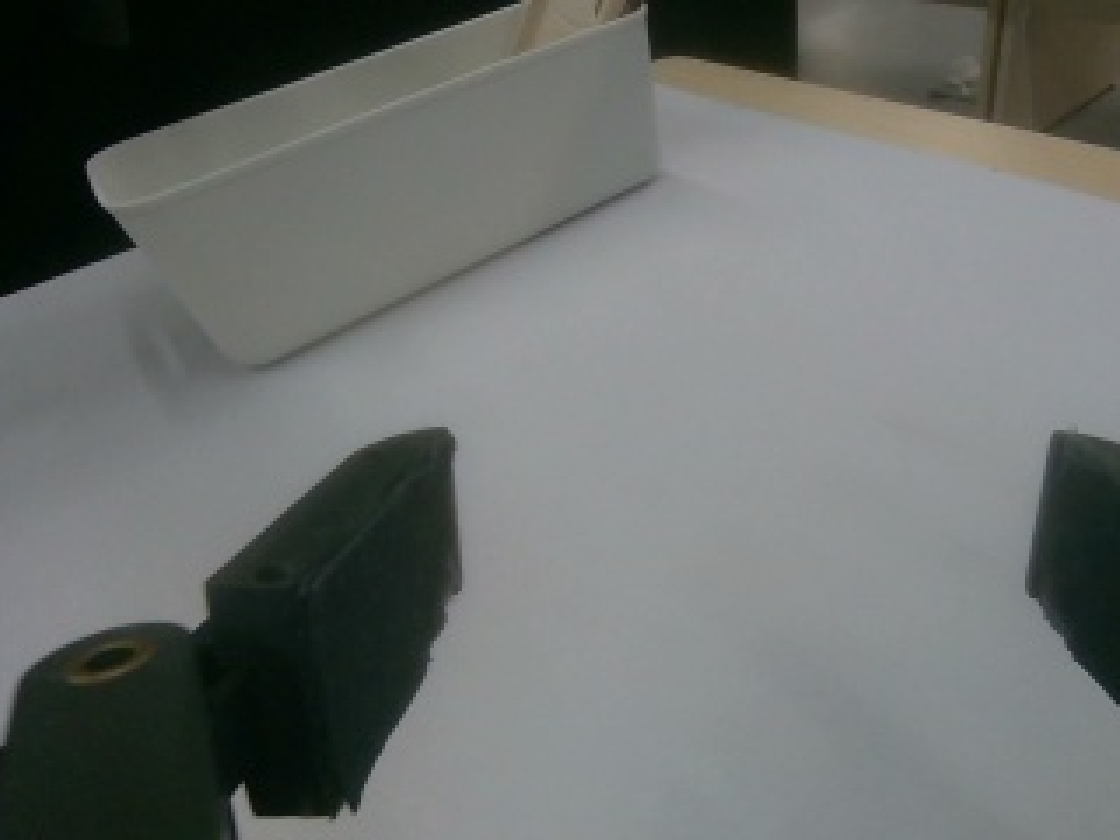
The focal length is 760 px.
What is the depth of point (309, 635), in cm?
6.3
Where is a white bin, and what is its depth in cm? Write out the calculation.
Pixel: (306, 201)
Edges: (157, 265), (649, 93)
Size in pixels = sqrt((649 - 157)**2 + (265 - 93)**2) = 521 px
Real size ~ 25.7 cm
Distance = focal length * real size / size in pixels = 760 * 25.7 / 521 = 37.5 cm
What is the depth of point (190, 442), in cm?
33.8
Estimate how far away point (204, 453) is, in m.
0.331
